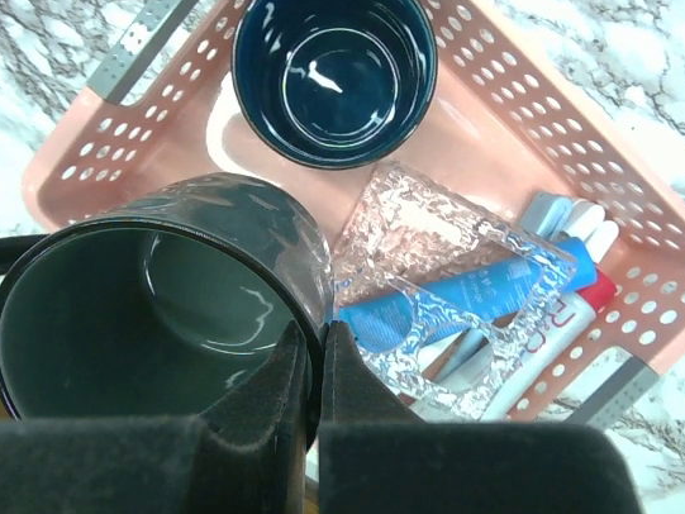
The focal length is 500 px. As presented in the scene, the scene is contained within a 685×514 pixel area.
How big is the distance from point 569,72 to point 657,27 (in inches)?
2.27

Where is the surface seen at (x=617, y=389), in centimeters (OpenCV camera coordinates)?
(14.2, 6.8, 25.2)

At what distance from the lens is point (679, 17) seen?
295 mm

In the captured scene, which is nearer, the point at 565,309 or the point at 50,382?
the point at 50,382

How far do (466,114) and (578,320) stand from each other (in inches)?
5.51

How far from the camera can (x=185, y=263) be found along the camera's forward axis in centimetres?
18.5

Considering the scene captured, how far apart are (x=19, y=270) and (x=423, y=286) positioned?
6.84 inches

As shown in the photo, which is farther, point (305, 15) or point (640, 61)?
point (640, 61)

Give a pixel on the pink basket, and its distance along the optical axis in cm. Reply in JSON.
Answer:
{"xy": [175, 110], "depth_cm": 29.1}

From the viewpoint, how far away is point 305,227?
0.175m

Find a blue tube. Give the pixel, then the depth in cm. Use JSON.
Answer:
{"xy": [479, 294], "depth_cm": 25.9}

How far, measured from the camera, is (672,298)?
26.2 cm

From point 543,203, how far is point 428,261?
0.330 ft

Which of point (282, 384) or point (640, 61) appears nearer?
point (282, 384)

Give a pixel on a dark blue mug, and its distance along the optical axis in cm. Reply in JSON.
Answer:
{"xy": [333, 60], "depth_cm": 27.4}

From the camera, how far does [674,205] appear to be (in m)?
0.231

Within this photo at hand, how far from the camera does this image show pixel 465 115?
0.303 metres

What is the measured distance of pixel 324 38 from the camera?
0.264 m

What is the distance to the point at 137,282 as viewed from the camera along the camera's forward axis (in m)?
0.178

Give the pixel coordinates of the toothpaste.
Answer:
(552, 328)

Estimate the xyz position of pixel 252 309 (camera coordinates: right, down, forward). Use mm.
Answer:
(-34, 20, 186)
